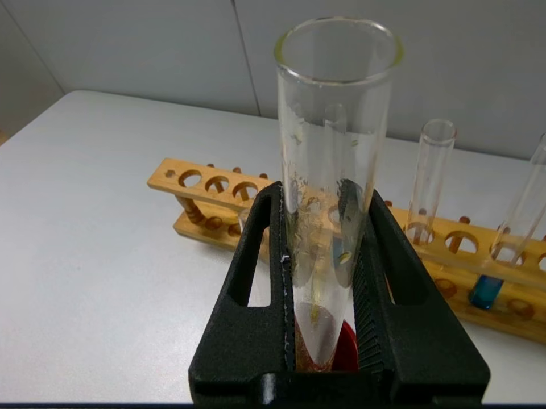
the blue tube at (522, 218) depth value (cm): 22
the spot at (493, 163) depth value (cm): 41
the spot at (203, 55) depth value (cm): 51
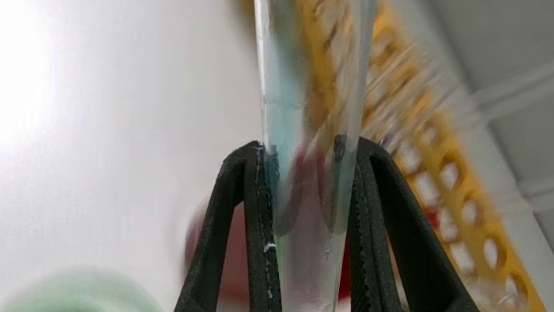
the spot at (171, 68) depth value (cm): 34
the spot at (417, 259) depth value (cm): 14
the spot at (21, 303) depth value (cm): 25
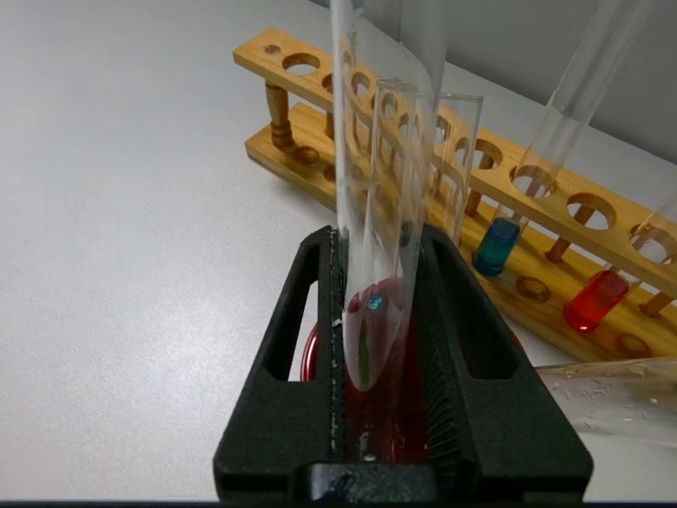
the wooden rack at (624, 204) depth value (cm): 21
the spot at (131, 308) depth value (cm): 27
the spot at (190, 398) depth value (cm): 24
